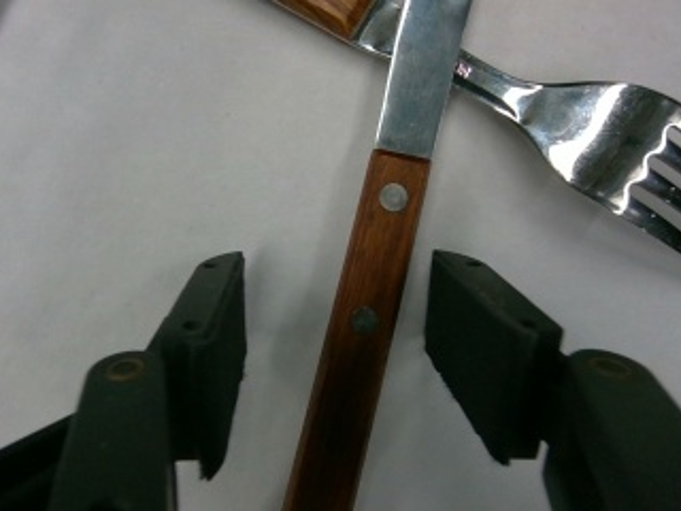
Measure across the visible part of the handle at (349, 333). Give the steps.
Real size ≈ 1.2 cm
Edges: (327, 328), (387, 343)
Size in pixels = √((387 − 327)² + (343 − 328)²) = 62 px
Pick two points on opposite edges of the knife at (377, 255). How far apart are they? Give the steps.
Real size ≈ 1.2 cm
Edges: (347, 248), (407, 262)
Size in pixels = √((407 − 347)² + (262 − 248)²) = 62 px
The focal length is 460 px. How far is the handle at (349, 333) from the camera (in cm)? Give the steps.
Depth = focal length × real size ÷ size in pixels = 460 × 1.2 ÷ 62 = 8.9 cm
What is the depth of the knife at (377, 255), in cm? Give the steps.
Depth = focal length × real size ÷ size in pixels = 460 × 1.2 ÷ 62 = 8.9 cm
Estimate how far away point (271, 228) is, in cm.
11.3
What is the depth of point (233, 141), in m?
0.112
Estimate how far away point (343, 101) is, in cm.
11.0
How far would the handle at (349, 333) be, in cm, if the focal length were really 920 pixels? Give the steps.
Depth = focal length × real size ÷ size in pixels = 920 × 1.2 ÷ 62 = 17.8 cm
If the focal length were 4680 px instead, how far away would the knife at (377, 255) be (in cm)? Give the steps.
Depth = focal length × real size ÷ size in pixels = 4680 × 1.2 ÷ 62 = 90.6 cm
